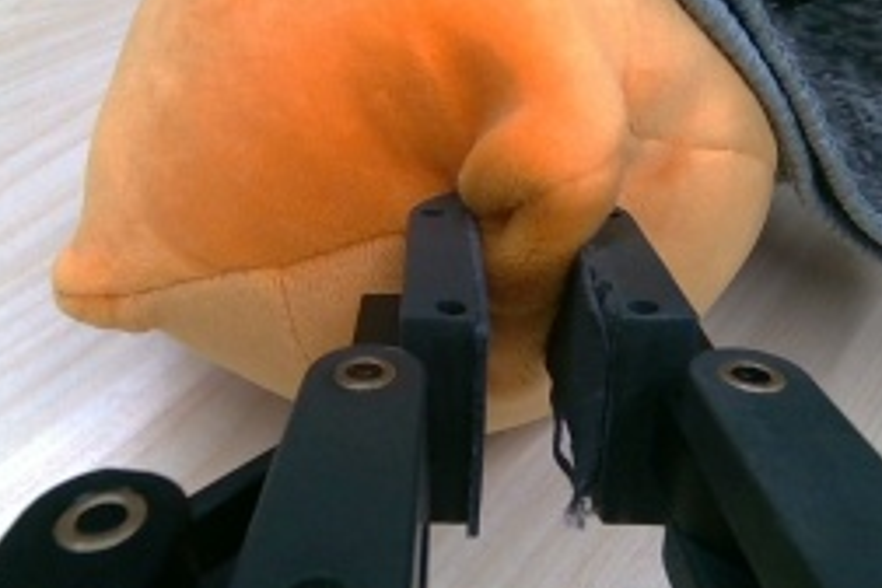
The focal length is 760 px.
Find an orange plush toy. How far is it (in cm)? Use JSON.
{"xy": [372, 64], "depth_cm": 9.4}
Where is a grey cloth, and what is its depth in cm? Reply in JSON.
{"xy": [862, 64], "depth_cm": 16.0}
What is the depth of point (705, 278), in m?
0.13
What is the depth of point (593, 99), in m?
0.09
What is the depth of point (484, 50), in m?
0.09
